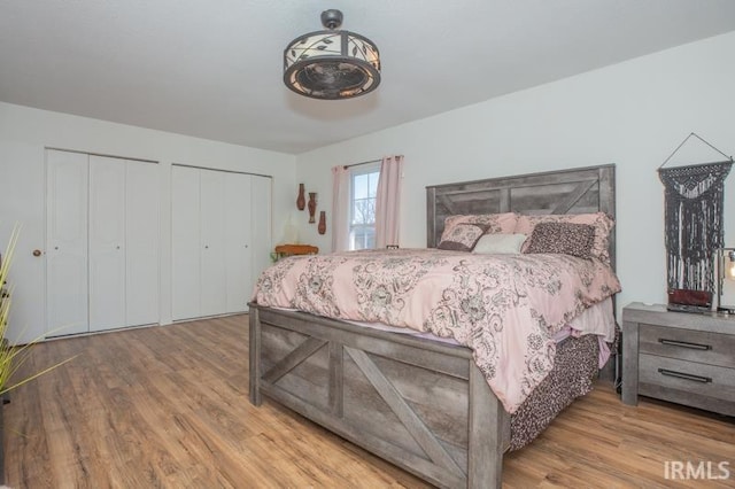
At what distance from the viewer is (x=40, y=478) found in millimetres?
1732

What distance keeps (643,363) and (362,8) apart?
9.17 feet

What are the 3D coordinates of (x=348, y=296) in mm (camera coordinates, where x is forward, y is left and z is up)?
(1912, 96, -264)

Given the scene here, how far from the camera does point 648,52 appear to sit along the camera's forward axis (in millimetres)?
2752

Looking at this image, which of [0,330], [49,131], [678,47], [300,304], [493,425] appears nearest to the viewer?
[0,330]

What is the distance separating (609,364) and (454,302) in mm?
2137

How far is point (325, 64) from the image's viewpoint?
2.00 m

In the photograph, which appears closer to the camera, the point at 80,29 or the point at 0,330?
the point at 0,330

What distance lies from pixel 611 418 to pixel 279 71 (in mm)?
3375

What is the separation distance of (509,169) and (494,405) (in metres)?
2.65

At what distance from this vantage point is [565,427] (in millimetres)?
2172

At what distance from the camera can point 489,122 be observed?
12.0 ft

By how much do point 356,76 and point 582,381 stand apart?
230 cm

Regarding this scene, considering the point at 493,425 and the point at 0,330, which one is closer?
the point at 0,330

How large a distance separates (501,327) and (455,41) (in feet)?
6.83

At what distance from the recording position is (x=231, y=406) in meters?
2.47

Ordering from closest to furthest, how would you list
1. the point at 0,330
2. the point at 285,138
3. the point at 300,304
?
1. the point at 0,330
2. the point at 300,304
3. the point at 285,138

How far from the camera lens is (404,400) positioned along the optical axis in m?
1.69

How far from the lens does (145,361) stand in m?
3.38

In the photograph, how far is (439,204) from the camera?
4.02m

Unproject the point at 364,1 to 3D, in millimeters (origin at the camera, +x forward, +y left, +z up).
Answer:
(2156, 16, 1385)

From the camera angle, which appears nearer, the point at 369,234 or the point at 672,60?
the point at 672,60

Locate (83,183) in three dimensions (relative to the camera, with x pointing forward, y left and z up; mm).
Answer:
(4238, 3186, 689)
